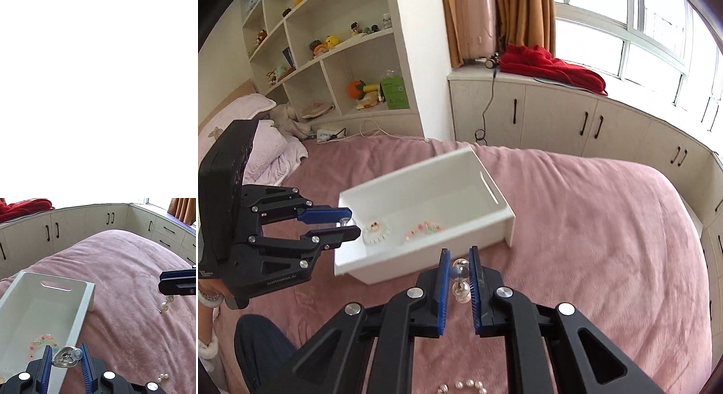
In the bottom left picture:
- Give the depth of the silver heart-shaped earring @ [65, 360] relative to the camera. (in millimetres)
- 107 mm.
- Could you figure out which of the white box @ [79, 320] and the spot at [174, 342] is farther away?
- The spot at [174, 342].
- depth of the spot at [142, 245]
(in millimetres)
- 631 mm.
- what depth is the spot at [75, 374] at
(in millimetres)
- 268 mm.
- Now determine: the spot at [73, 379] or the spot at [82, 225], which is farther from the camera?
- The spot at [82, 225].
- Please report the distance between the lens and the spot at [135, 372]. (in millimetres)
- 288 mm.
